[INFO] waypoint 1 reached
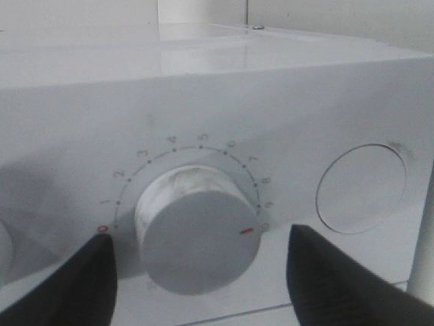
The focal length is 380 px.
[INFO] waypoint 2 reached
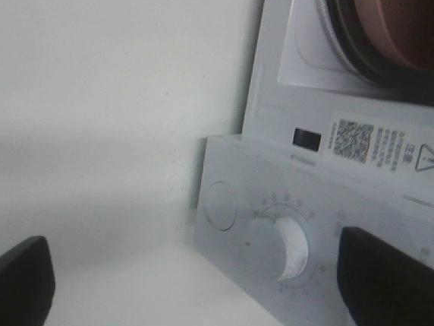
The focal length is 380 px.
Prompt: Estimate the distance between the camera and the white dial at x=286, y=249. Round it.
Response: Depth: 0.21 meters.

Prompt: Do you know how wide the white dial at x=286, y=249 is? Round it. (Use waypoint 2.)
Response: 0.04 meters wide.

